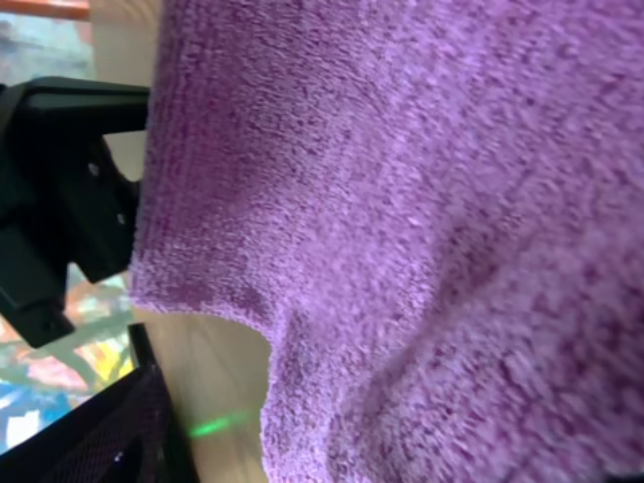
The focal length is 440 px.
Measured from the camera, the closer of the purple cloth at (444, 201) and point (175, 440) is the purple cloth at (444, 201).
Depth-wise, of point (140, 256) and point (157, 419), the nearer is point (157, 419).
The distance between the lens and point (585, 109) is 70 millimetres.
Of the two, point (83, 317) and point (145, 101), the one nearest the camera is point (145, 101).
